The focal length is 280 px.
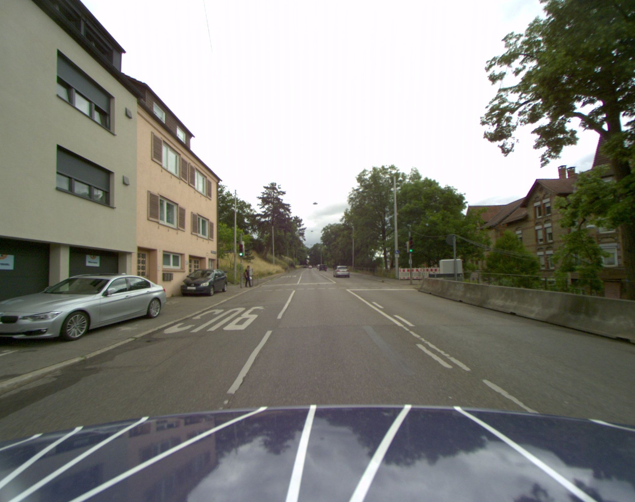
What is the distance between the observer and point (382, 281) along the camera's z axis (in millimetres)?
30596

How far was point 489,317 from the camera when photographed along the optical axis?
974cm

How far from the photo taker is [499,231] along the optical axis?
44.0 metres

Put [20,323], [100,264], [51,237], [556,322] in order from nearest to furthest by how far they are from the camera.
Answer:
1. [20,323]
2. [556,322]
3. [51,237]
4. [100,264]

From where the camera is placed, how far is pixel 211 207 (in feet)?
66.7

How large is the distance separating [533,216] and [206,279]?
39767mm

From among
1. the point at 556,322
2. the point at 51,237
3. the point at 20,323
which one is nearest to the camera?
the point at 20,323

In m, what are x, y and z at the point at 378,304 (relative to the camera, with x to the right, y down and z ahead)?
(2.86, 2.57, 13.22)

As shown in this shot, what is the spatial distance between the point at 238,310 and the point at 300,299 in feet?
11.5

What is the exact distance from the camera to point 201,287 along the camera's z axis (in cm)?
1468

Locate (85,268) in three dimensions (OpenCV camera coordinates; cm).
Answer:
(-827, 64, 984)

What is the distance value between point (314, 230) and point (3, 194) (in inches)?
1882

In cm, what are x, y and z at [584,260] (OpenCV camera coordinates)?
(1157, 43, 1233)

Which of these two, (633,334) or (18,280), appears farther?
(18,280)

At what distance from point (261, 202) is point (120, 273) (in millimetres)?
57300

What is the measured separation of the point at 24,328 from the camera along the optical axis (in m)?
5.42

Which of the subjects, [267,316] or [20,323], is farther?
[267,316]

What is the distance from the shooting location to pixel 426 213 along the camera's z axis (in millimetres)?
29543

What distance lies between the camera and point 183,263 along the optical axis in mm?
16061

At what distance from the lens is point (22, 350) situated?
5.80 m

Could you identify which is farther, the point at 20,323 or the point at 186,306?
the point at 186,306

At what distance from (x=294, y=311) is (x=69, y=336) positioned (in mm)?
6364

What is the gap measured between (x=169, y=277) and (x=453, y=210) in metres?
26.0
